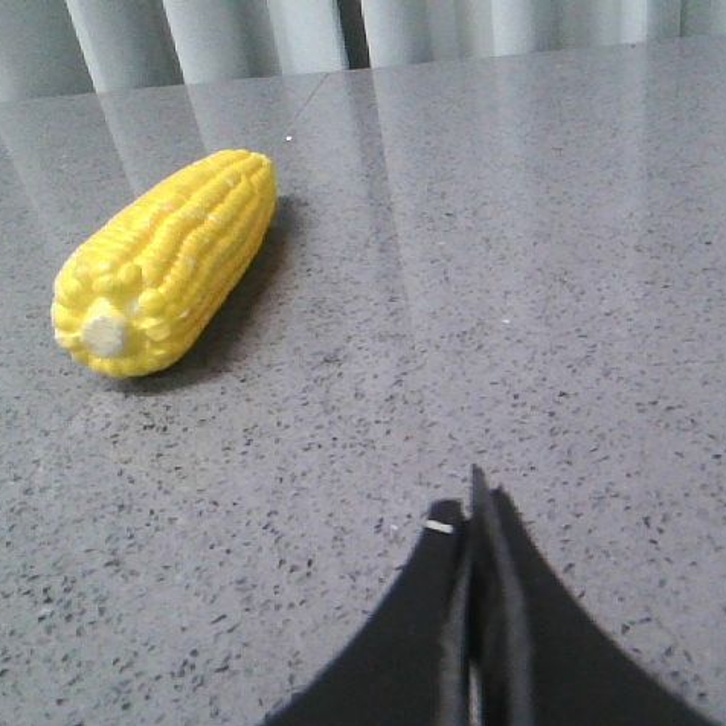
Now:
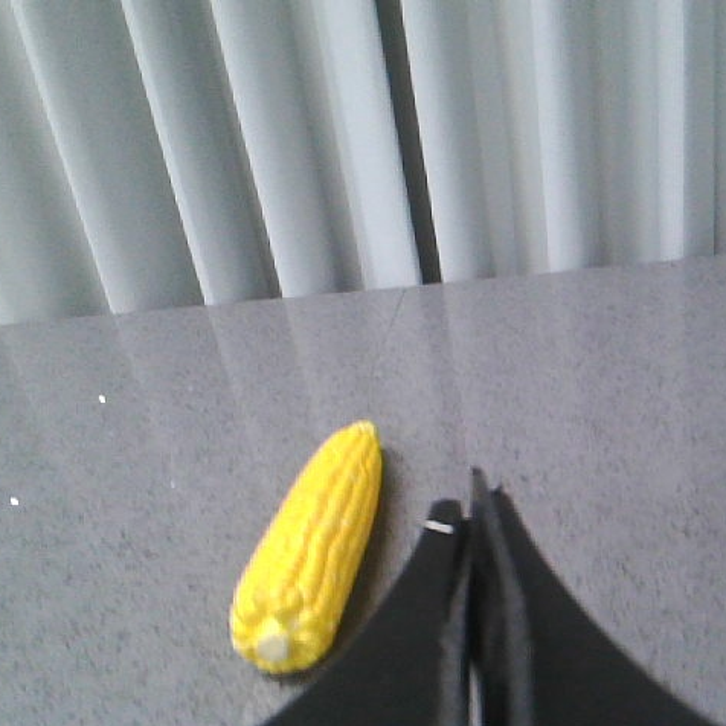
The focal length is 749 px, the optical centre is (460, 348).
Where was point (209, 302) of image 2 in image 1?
[99, 89]
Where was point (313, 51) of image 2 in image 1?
out of view
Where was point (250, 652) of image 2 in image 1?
[77, 342]
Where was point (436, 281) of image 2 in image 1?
[365, 67]
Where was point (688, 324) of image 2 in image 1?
[648, 88]
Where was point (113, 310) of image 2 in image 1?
out of view
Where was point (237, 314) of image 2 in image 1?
[130, 98]
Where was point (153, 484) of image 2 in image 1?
[2, 232]
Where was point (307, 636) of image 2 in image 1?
[151, 323]
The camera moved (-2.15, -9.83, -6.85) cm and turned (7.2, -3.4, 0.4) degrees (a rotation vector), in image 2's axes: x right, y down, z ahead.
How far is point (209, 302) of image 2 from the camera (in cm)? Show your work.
In image 1: (99, 89)
Lens distortion: small
With the camera's turn undone = (99, 89) rotated by (-7.2, 3.4, -0.4) degrees = (162, 198)
Parallax in y = 198 − 302 = -104 px
Pixels from centre = 198 − 348 = -150 px
Depth = (focal length × move down − pixels from centre × move ahead) / parallax = (749 × (-9.83) − (-150) × (-6.85)) / (-104) = (-7362.67 − 1027.5) / (-104) = -8390.17 / (-104) = 80.7 cm
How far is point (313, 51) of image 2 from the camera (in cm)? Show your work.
In image 1: out of view, so can't triangulate
Depth by eye ≈ 72.9 cm
